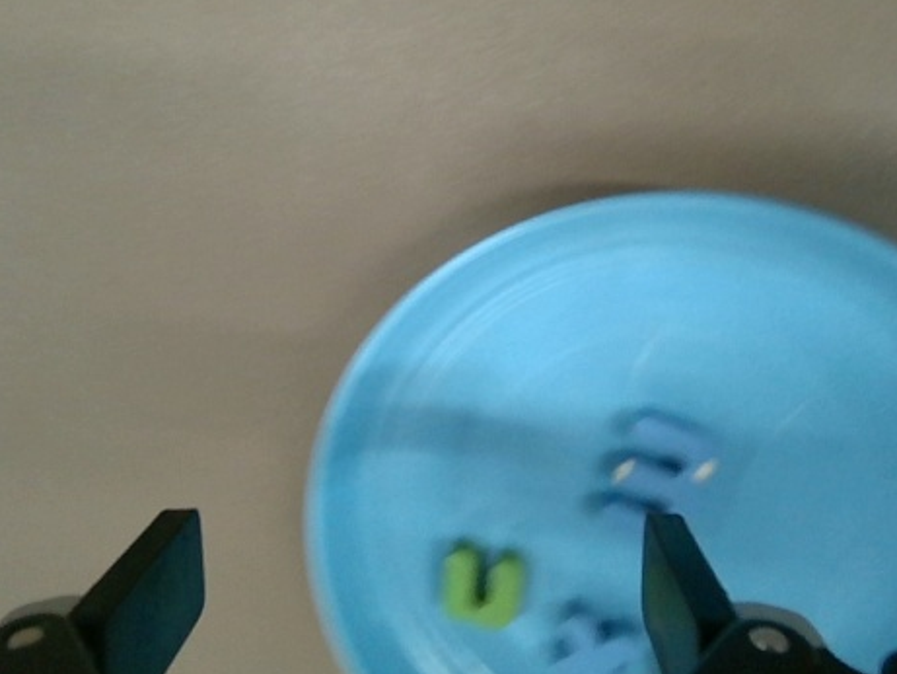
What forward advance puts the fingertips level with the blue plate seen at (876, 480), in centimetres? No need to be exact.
4
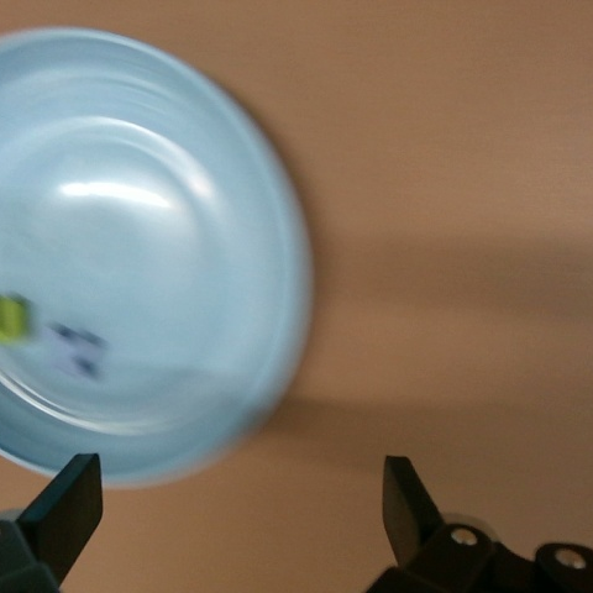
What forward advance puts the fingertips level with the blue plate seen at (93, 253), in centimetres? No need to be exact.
7
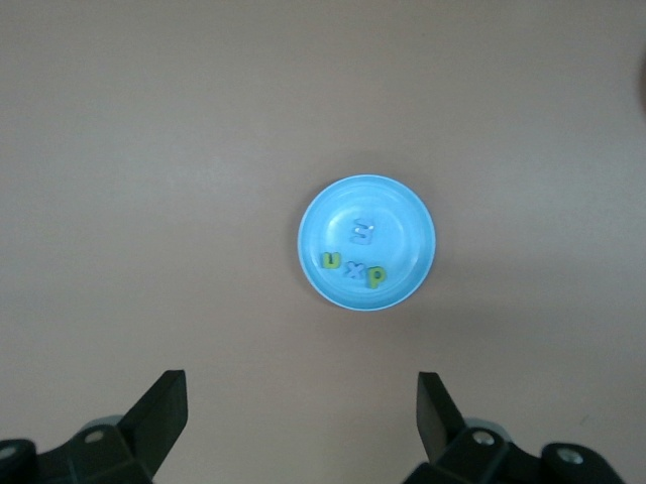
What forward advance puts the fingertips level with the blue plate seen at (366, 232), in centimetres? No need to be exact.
43
